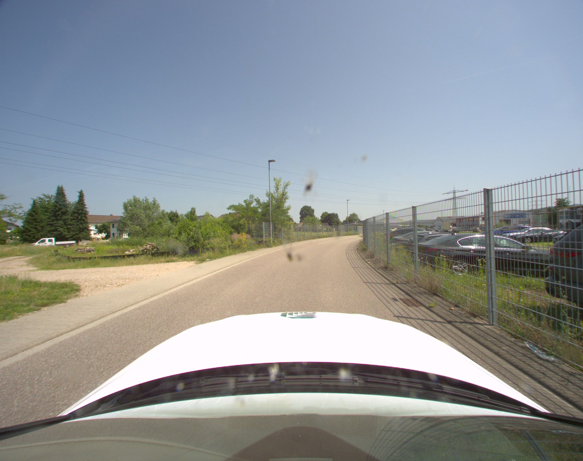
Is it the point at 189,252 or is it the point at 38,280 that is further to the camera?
the point at 189,252

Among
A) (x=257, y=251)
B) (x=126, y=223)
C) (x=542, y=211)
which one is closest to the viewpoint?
(x=542, y=211)

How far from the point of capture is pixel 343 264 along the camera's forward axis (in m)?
9.67

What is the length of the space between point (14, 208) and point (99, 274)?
6767 centimetres

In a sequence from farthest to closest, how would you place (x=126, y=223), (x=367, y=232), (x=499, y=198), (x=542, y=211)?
(x=126, y=223) → (x=367, y=232) → (x=499, y=198) → (x=542, y=211)

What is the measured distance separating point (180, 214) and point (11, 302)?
57.7 m

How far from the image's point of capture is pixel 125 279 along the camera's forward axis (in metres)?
6.74

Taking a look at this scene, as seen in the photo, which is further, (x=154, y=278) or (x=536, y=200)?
(x=154, y=278)

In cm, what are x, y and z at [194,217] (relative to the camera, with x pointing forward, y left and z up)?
(6293, 2913, 347)

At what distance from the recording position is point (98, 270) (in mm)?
9250

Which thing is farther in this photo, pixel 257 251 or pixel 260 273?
pixel 257 251

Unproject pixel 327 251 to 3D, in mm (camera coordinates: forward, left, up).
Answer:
(14630, -2152, -1513)

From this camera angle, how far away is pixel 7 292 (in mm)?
4906

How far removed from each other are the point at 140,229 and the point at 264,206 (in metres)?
28.4

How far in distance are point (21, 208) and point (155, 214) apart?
118 ft

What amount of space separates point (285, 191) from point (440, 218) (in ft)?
66.0

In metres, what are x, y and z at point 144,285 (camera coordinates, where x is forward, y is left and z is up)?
(5.97, 4.13, -1.52)

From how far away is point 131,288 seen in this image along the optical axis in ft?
18.7

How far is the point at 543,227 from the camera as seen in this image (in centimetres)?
253

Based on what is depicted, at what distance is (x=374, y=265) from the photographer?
887 cm

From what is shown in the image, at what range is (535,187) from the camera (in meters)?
2.63

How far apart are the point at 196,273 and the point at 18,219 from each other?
70140mm

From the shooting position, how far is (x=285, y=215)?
21283mm
